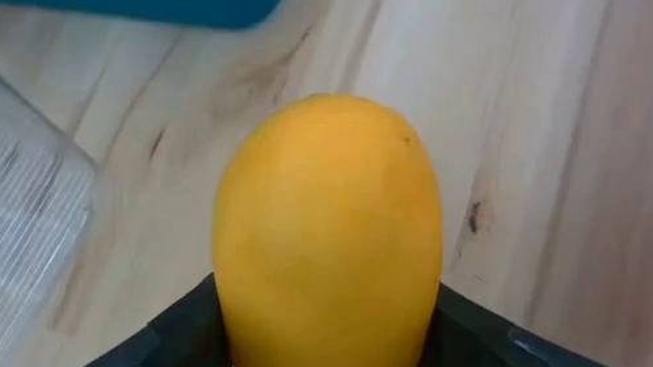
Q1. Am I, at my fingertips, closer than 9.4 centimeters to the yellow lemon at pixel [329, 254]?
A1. Yes

